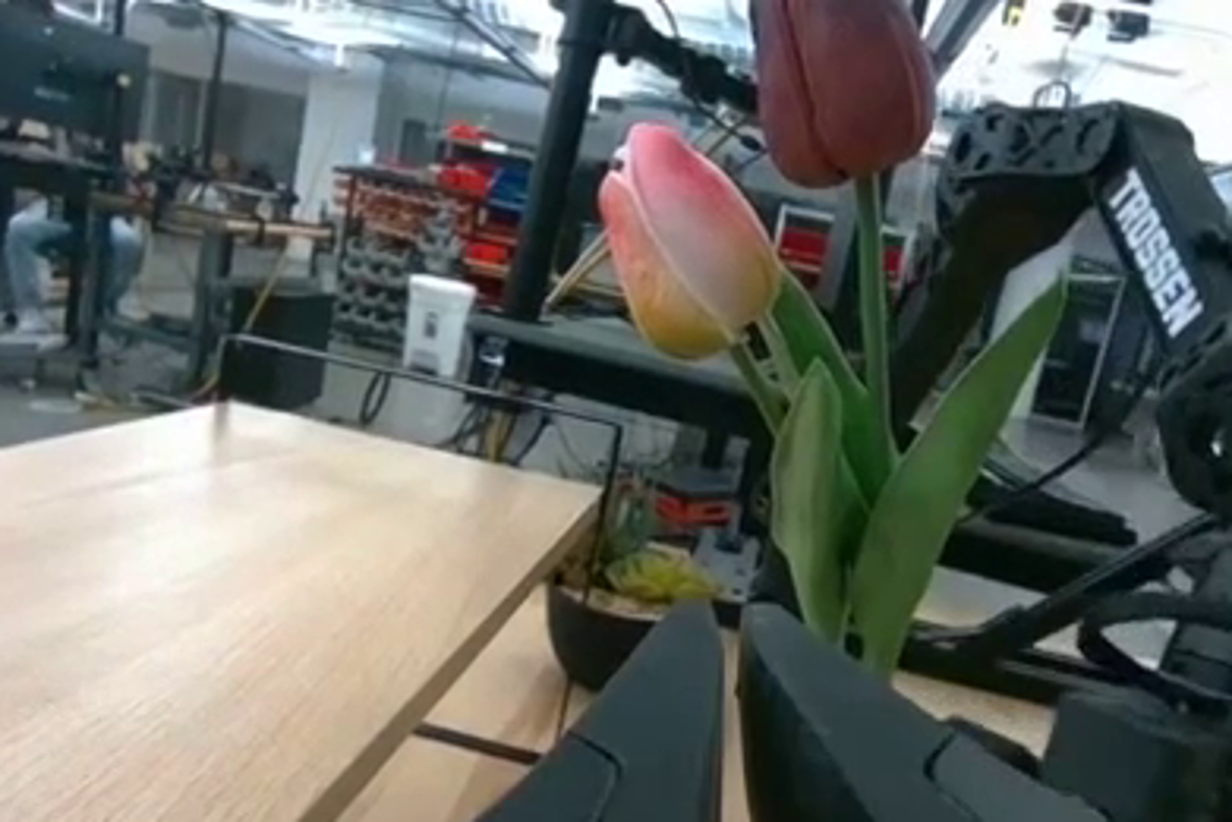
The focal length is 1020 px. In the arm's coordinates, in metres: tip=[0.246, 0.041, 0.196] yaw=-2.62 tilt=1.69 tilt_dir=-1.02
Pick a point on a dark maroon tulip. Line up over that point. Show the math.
Dark maroon tulip: at (842, 61)
Spot straight below the gripper: below the image
Gap right in the image ≈ 0.009 m
Gap up in the image ≈ 0.082 m
Image right, in the arm's axes = (cos(yaw), sin(yaw)) = (cos(-2.62), sin(-2.62)) = (-0.867, -0.498)
Image up, in the arm's axes = (-sin(yaw), cos(yaw)) = (0.498, -0.867)
Move = gap right · image right + gap up · image up = 0.009 · (-0.867, -0.498) + 0.082 · (0.498, -0.867) = (0.033, -0.076) m
Goal = tip + move = (0.246, 0.041) + (0.033, -0.076) = (0.279, -0.035) m
Length of the move = √(0.033² + (-0.076)²) = 0.083 m
Already lined up (within 0.02 m)? 0.083 ≥ 0.02, so no
